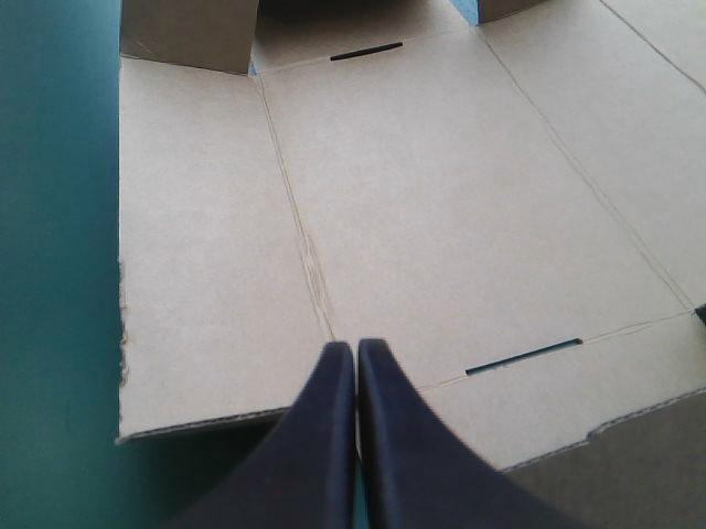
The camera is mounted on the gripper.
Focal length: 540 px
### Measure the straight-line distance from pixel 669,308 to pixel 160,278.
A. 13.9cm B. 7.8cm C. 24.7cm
C.

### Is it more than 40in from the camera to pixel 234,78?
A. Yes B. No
B.

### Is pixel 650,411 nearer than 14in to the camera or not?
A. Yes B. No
A.

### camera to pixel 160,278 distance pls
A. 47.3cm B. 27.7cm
B.

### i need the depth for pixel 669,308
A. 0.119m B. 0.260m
B.

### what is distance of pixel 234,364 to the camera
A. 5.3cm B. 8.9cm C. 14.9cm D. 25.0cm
D.

